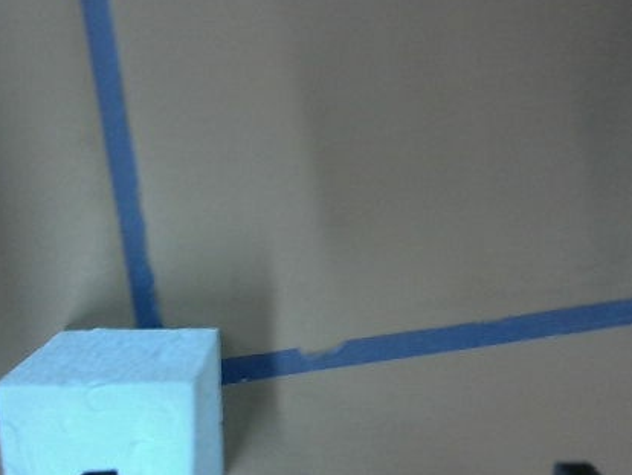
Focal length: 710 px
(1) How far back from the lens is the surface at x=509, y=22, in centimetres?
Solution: The camera is 24.5 cm from the surface at x=509, y=22.
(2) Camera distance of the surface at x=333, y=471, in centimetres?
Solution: I'd say 27.1 cm.
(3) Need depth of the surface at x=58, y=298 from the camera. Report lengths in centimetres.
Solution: The depth is 25.8 cm.
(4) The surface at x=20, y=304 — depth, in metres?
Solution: Maybe 0.258 m.
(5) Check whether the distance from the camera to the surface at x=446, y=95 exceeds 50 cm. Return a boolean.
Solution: False
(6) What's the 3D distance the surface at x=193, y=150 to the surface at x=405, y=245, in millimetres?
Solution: I'd say 83 mm.
